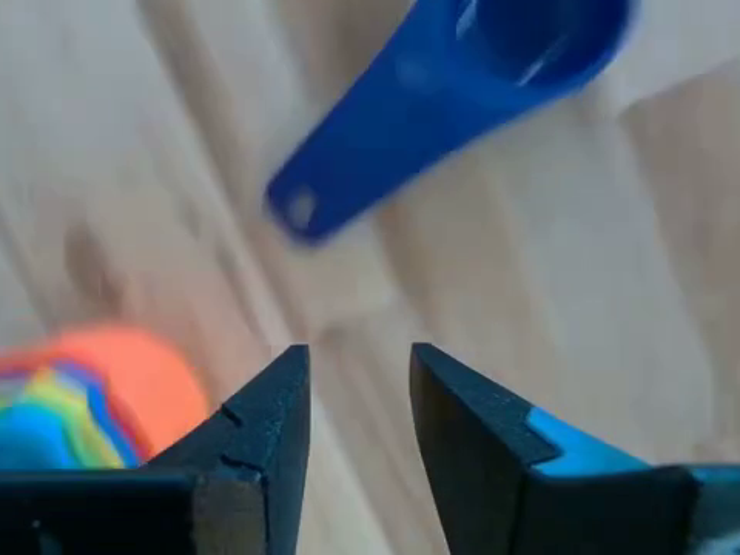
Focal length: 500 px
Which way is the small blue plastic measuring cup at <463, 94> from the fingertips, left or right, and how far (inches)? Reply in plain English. The side-to-side move that centers the gripper on the small blue plastic measuring cup at <463, 94> is 1.2 inches right.
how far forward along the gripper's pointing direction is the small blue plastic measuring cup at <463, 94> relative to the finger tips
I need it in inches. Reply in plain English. The along-axis distance from the fingertips to the small blue plastic measuring cup at <463, 94> works out to 2.3 inches.
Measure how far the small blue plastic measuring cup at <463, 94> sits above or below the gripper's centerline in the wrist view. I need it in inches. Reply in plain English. To bring the jaws onto the small blue plastic measuring cup at <463, 94> vertically in the wrist view, the gripper should travel 2.2 inches up.
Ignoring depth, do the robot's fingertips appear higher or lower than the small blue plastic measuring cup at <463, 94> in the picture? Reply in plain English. The robot's fingertips are lower in the picture.
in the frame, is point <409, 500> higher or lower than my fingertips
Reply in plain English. In the frame, point <409, 500> appears lower than the fingertips.
